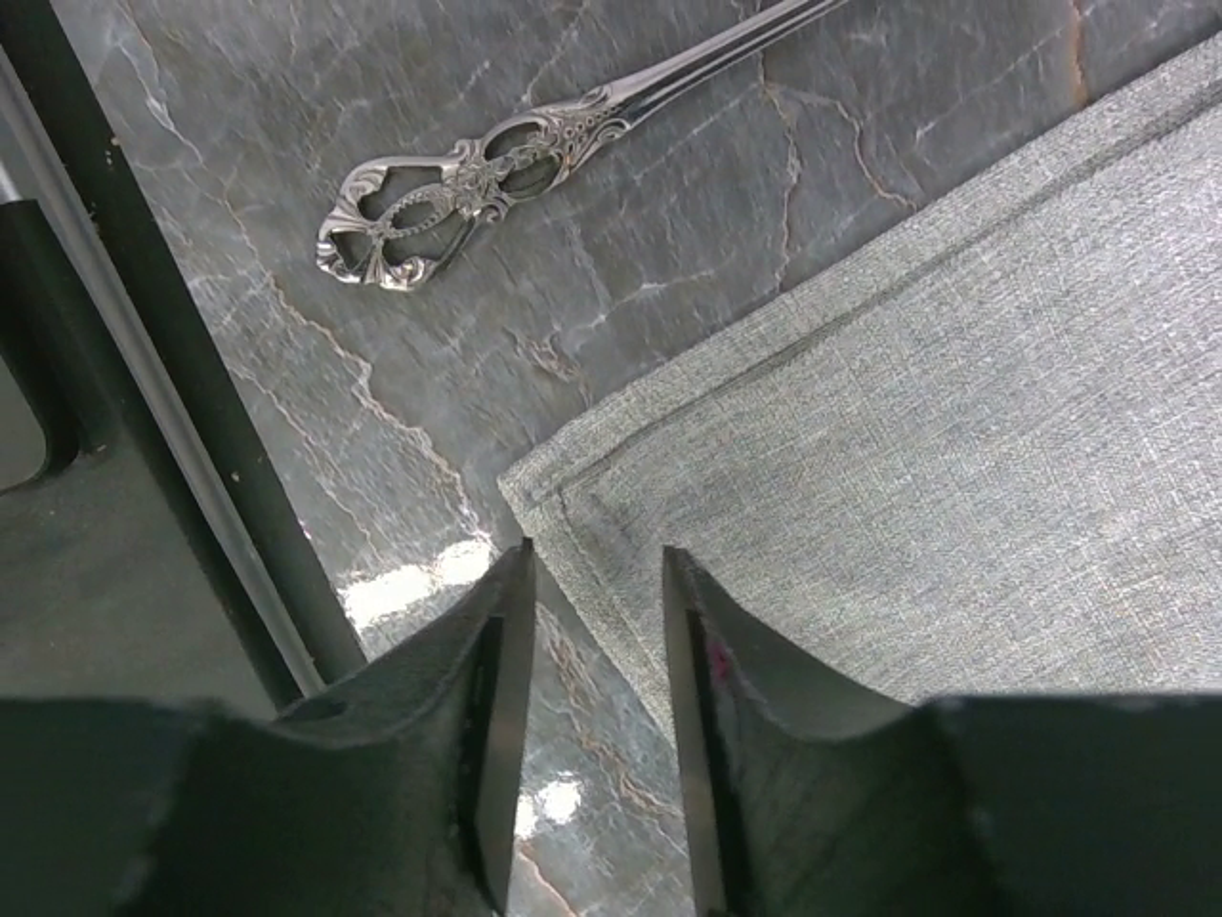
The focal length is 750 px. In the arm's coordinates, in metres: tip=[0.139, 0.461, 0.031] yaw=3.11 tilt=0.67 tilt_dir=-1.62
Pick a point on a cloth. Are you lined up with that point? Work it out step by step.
Cloth: at (944, 463)
Where the gripper would land if lowered vertically: (597, 539)
Offset right in the picture ≈ 0.076 m
Offset up in the picture ≈ 0.016 m
Picture right, in the arm's axes = (cos(yaw), sin(yaw)) = (cos(3.11), sin(3.11)) = (-1.000, 0.032)
Picture up, in the arm's axes = (-sin(yaw), cos(yaw)) = (-0.032, -1.000)
Move = offset right * picture right + offset up * picture up = 0.076 * (-1.000, 0.032) + 0.016 * (-0.032, -1.000) = (-0.077, -0.014) m
Goal = tip + move = (0.139, 0.461) + (-0.077, -0.014) = (0.062, 0.447) m
Distance to move = sqrt((-0.077)^2 + (-0.014)^2) = 0.078 m
Lined up (within 0.02 m)? 0.078 >= 0.02, so no
